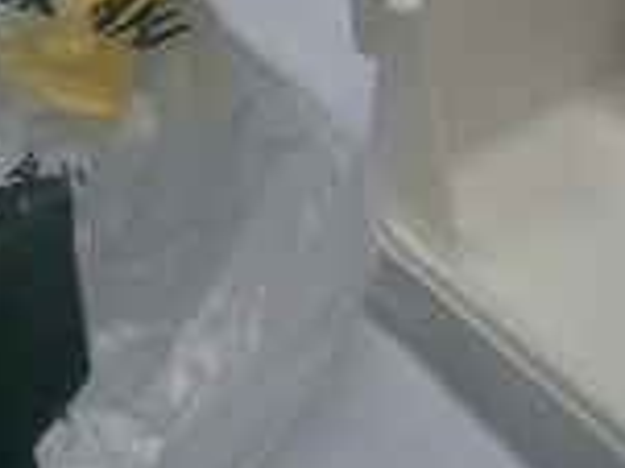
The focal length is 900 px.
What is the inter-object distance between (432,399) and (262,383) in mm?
59

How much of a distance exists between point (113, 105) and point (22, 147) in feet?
0.108

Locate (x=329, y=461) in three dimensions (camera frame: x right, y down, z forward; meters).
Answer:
(0.005, 0.052, 0.216)

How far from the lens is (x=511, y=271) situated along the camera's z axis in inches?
9.84

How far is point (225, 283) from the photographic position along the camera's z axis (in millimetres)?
180

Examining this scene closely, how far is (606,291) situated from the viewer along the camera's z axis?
240 millimetres

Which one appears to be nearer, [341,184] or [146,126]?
[341,184]

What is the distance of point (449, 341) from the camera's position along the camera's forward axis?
9.25 inches

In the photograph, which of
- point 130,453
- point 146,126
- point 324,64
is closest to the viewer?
point 130,453

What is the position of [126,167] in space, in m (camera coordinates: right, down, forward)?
(-0.045, -0.017, 0.230)

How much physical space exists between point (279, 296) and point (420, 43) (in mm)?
73

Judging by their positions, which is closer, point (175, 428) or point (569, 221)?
point (175, 428)

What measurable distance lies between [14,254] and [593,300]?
19.4 centimetres

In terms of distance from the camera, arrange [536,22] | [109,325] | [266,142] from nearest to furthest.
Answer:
[109,325], [266,142], [536,22]

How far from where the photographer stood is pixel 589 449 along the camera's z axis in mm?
206

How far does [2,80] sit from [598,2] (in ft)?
0.719

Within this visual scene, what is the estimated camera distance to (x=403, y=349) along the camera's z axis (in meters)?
0.236

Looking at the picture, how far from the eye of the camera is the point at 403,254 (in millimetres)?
228

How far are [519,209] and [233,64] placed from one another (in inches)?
3.71

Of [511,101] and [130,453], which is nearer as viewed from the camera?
[130,453]

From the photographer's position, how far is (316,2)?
385mm

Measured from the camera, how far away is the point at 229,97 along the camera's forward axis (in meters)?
0.236

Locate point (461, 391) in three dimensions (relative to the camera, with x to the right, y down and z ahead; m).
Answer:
(0.037, 0.039, 0.224)
